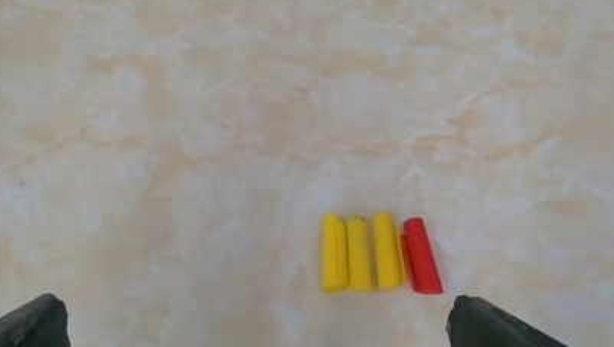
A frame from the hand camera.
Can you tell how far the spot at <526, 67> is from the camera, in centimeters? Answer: 39.6cm
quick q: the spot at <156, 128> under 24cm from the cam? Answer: no
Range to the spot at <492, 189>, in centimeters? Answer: 36.6cm
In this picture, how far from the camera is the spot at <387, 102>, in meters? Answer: 0.391m
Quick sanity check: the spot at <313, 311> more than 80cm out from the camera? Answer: no
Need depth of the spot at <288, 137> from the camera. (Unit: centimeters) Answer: 38.6cm
